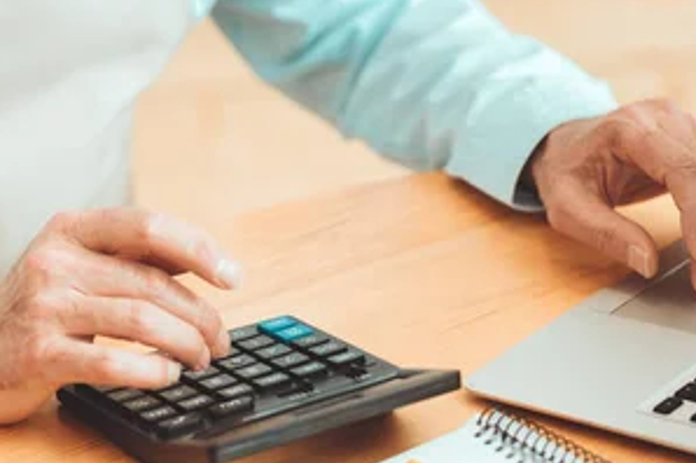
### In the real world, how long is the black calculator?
20 centimetres.

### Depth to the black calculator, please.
132 centimetres.

